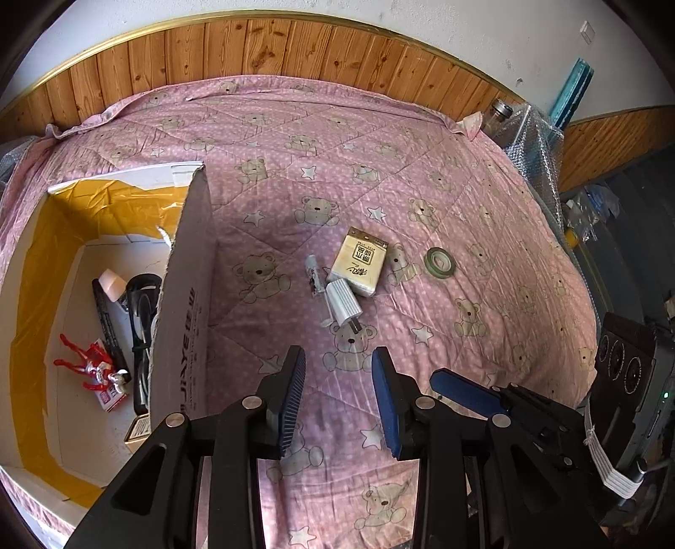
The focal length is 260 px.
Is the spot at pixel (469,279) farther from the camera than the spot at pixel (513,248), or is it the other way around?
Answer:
spot at pixel (513,248)
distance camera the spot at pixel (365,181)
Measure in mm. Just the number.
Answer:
399
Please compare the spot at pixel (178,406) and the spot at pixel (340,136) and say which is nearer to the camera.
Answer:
spot at pixel (178,406)
